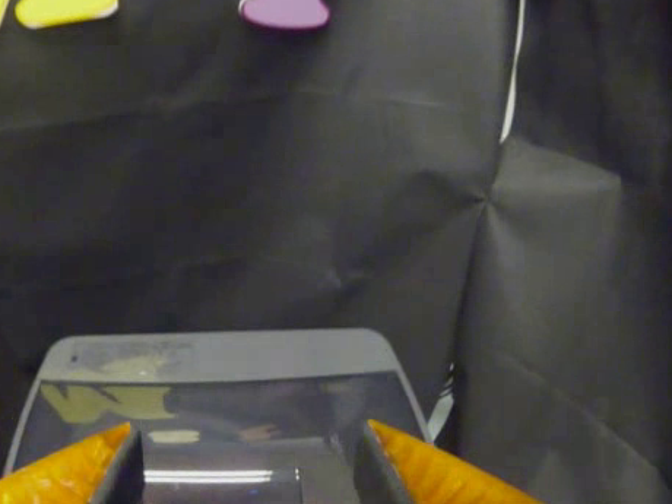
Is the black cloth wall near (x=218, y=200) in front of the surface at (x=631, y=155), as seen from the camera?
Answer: nope
